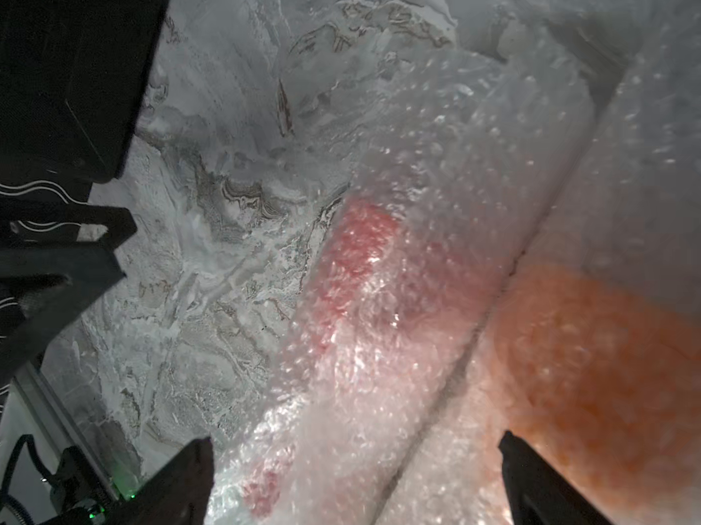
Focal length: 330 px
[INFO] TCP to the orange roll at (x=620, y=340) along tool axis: 2.6 cm
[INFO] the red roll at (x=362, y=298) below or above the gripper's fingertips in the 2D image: above
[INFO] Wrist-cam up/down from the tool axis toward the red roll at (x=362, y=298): up
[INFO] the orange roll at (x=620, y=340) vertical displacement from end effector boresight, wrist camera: up by 2.1 cm
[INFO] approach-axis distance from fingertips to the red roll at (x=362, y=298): 6.6 cm
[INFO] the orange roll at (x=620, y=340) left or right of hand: right
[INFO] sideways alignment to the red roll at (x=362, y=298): left by 0.1 cm
